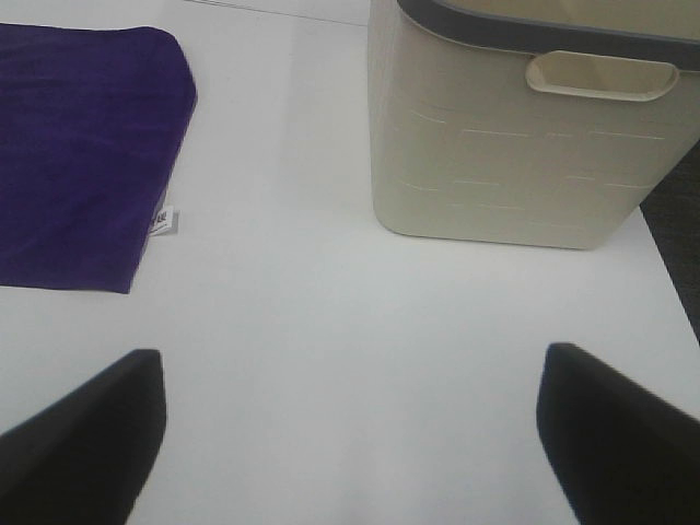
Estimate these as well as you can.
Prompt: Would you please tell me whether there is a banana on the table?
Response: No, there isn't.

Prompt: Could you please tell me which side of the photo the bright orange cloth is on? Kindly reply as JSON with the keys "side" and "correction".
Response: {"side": "left", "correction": "The cloth is dark purple-blue, not bright orange."}

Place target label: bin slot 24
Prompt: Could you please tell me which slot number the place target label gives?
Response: The label gives slot number 24.

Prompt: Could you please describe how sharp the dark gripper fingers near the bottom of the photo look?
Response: The dark gripper fingers look blurry and out of focus.

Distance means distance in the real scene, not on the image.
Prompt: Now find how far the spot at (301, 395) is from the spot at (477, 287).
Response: 0.169 m.

